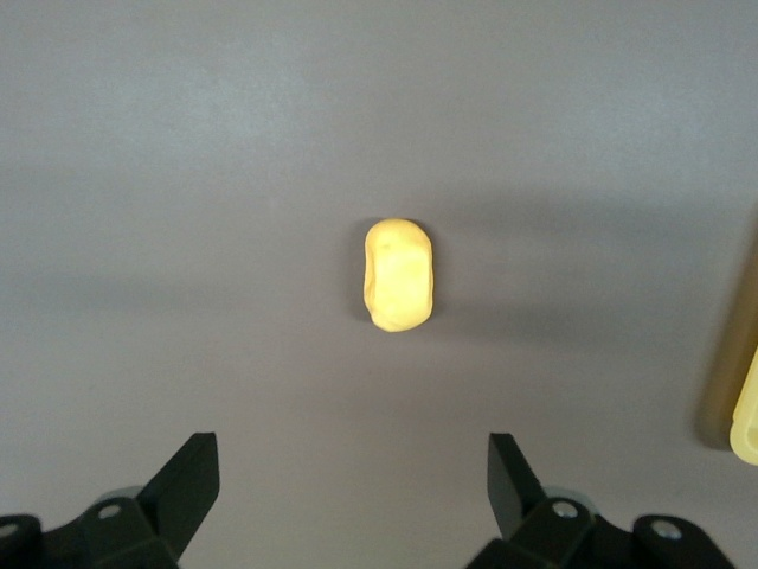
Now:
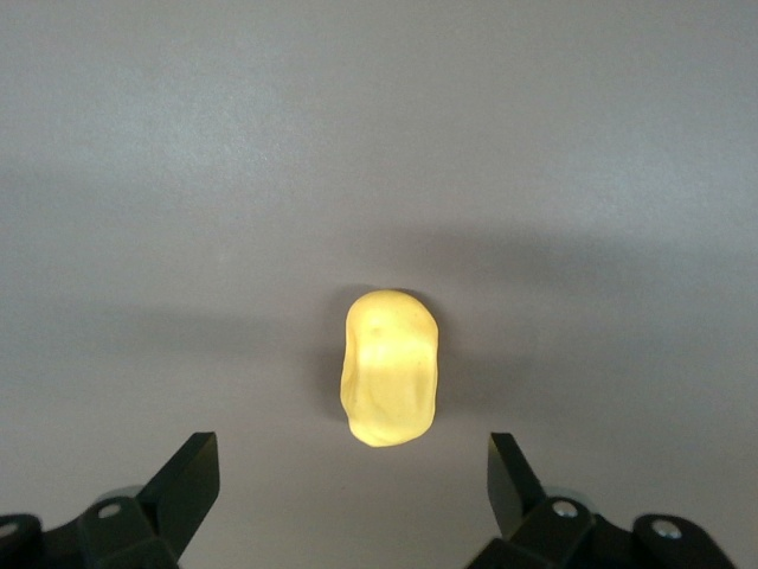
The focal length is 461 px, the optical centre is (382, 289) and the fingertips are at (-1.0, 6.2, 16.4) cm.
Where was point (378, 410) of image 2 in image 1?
[391, 302]
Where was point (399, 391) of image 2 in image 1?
[405, 287]
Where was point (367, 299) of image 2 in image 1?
[379, 225]
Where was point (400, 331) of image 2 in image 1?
[404, 245]
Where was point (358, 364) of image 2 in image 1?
[375, 270]
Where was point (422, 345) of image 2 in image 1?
[419, 254]
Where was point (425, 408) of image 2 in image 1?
[425, 298]
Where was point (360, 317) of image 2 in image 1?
[375, 237]
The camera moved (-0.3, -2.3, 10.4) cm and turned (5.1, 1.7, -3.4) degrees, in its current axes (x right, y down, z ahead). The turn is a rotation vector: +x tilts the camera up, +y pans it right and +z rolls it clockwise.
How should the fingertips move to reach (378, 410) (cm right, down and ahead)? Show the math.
In image 1: (391, 302)
Lens distortion: small
Without the rotation = (391, 302) rotated by (-5.1, -1.7, 3.4) degrees = (375, 343)
Parallax in y = 343 - 410 = -67 px
Pixels from centre = 343 - 289 = 54 px
Depth = (focal length * move down - pixels from centre * move ahead) / parallax = (461 * (-2.3) - 54 * 10.4) / (-67) = (-1060.3 - 561.6) / (-67) = -1621.9 / (-67) = 24.2 cm
Right of the camera = (x - centre x) * depth / focal length = (378 - 382) * 24.2 / 461 = -0.2 cm
Down from the camera = (y - centre y) * depth / focal length = (410 - 289) * 24.2 / 461 = 6.4 cm
From the fingertips = (right, down, depth) - fingertips = (-0.2, 6.4, 24.2) - (-1.0, 6.2, 16.4) = (0.8, 0.2, 7.8) cm
Would closing now pinch that exact spot? no
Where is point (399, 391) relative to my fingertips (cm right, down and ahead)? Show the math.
In image 1: (405, 287)
Lens distortion: small
Without the rotation = (405, 287) rotated by (-5.1, -1.7, 3.4) degrees = (390, 329)
Parallax in y = 329 - 391 = -62 px
Pixels from centre = 329 - 289 = 40 px
Depth = (focal length * move down - pixels from centre * move ahead) / parallax = (461 * (-2.3) - 40 * 10.4) / (-62) = (-1060.3 - 416) / (-62) = -1476.3 / (-62) = 23.8 cm
Right of the camera = (x - centre x) * depth / focal length = (399 - 382) * 23.8 / 461 = 0.9 cm
Down from the camera = (y - centre y) * depth / focal length = (391 - 289) * 23.8 / 461 = 5.3 cm
From the fingertips = (right, down, depth) - fingertips = (0.9, 5.3, 23.8) - (-1.0, 6.2, 16.4) = (1.9, -0.9, 7.4) cm
Would closing now pinch that exact spot? no
